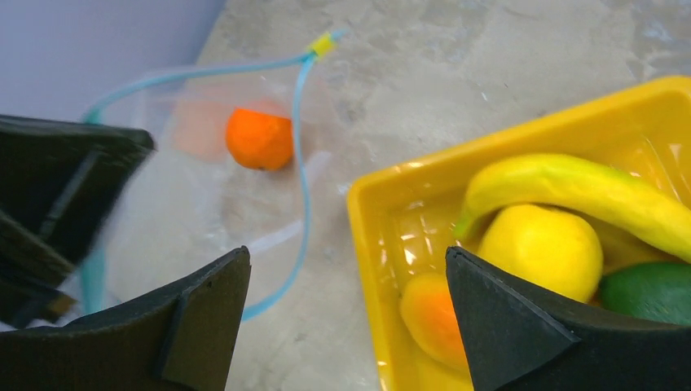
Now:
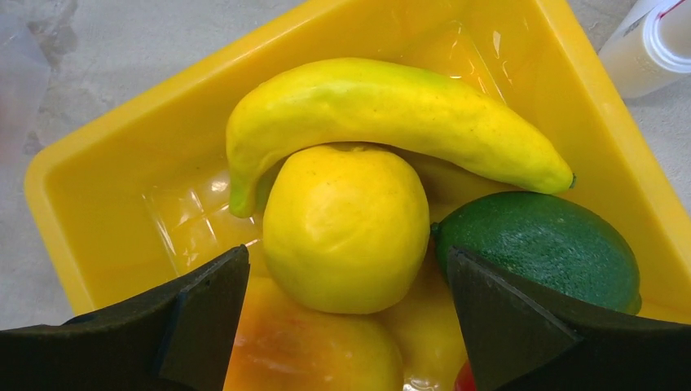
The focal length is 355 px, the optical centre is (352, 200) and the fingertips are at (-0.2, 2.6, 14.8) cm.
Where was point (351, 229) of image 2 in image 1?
[548, 256]
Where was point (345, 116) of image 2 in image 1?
[557, 188]
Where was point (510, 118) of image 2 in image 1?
[681, 209]
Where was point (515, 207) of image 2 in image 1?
[676, 272]
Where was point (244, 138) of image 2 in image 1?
[484, 190]
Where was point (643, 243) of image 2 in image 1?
out of view
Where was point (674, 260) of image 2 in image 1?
out of view
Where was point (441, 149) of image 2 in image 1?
[622, 220]
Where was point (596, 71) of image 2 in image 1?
out of view
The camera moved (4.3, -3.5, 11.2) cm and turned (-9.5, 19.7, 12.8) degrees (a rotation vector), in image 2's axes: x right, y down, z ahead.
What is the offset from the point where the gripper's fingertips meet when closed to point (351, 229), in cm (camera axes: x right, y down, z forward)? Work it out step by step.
Same point in image 1: (548, 256)
Lens distortion: small
Without the rotation = (548, 256) rotated by (9.5, -19.7, -12.8) degrees = (410, 167)
Parallax in y = 167 − 229 = -62 px
Pixels from centre = 167 − 200 = -33 px
Depth = (focal length × move down − pixels from centre × move ahead) / parallax = (355 × (-3.5) − (-33) × 11.2) / (-62) = (-1242.5 − (-369.6)) / (-62) = -872.9 / (-62) = 14.1 cm
Right of the camera = (x − centre x) × depth / focal length = (351 − 352) × 14.1 / 355 = 0.0 cm
Down from the camera = (y − centre y) × depth / focal length = (229 − 200) × 14.1 / 355 = 1.2 cm
From the fingertips = (right, down, depth) − fingertips = (0.0, 1.2, 14.1) − (-0.2, 2.6, 14.8) = (0.2, -1.4, -0.7) cm
Between the fingers? maybe
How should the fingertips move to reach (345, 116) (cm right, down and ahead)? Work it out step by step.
Same point in image 1: (557, 188)
Lens distortion: small
Without the rotation = (557, 188) rotated by (9.5, -19.7, -12.8) degrees = (407, 105)
Parallax in x = 407 − 345 = 62 px
Pixels from centre = 407 − 352 = 55 px
Depth = (focal length × move right − pixels from centre × move ahead) / parallax = (355 × 4.3 − 55 × 11.2) / 62 = (1526.5 − 616) / 62 = 910.5 / 62 = 14.7 cm
Right of the camera = (x − centre x) × depth / focal length = (345 − 352) × 14.7 / 355 = -0.3 cm
Down from the camera = (y − centre y) × depth / focal length = (116 − 200) × 14.7 / 355 = -3.5 cm
From the fingertips = (right, down, depth) − fingertips = (-0.3, -3.5, 14.7) − (-0.2, 2.6, 14.8) = (-0.1, -6.1, -0.1) cm
Between the fingers? no
